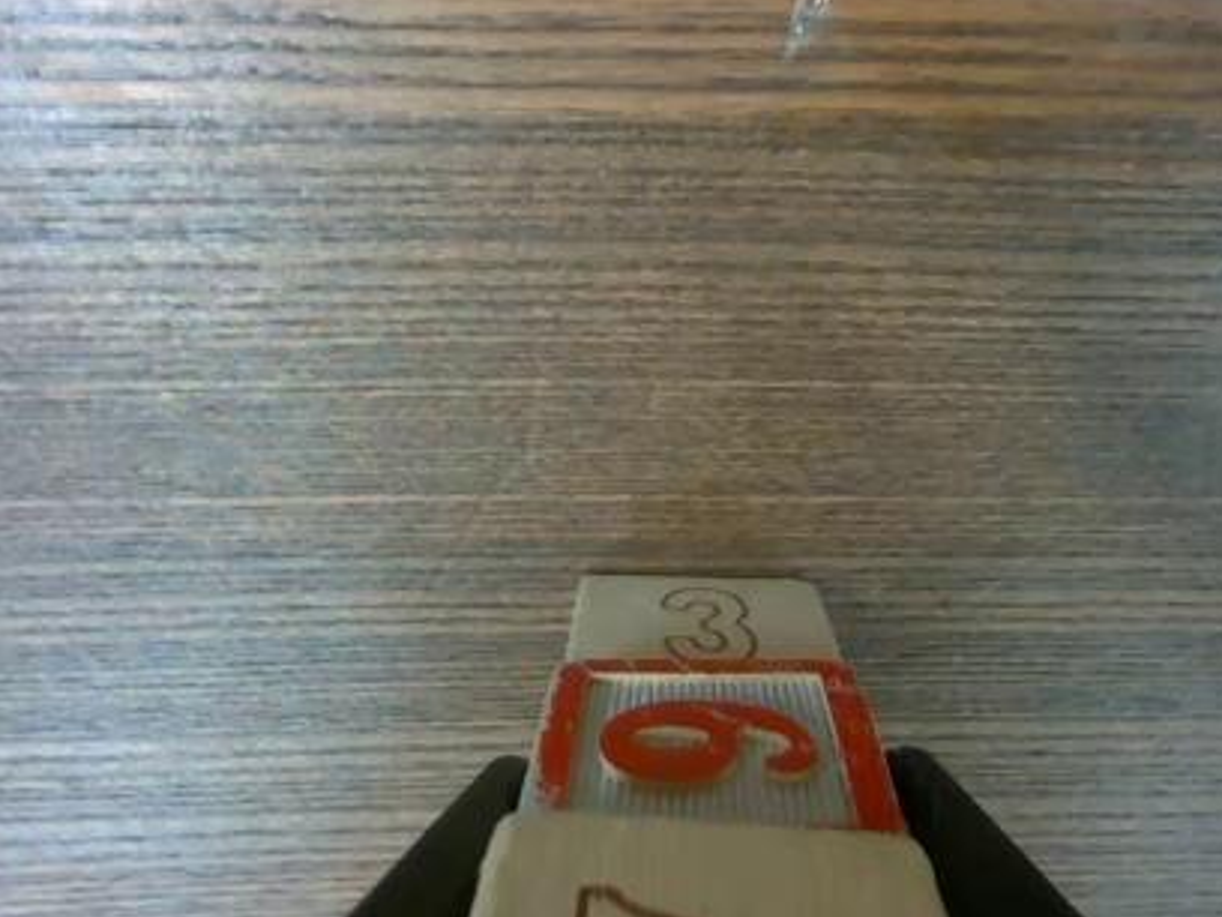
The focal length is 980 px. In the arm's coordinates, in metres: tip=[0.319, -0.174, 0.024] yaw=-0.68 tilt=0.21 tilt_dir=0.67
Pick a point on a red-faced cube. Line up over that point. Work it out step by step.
Red-faced cube: at (717, 741)
Spot straight below the gripper: (695, 645)
Gap right in the picture ≈ 0.000 m
Gap up in the picture ≈ 0.014 m (as if seen from straight overhead; perspective puts the point's pixel below the landing spot)
Picture right, in the arm's axes = (cos(yaw), sin(yaw)) = (cos(-0.68), sin(-0.68)) = (0.778, -0.629)
Picture up, in the arm's axes = (-sin(yaw), cos(yaw)) = (0.629, 0.778)
Move = gap right × picture right + gap up × picture up = 0.000 × (0.778, -0.629) + 0.014 × (0.629, 0.778) = (0.009, 0.011) m
Target = tip + move = (0.319, -0.174) + (0.009, 0.011) = (0.328, -0.163) m
Length of the move = √(0.009² + 0.011²) = 0.014 m
Already lined up (within 0.02 m)? 0.014 < 0.02, so yes
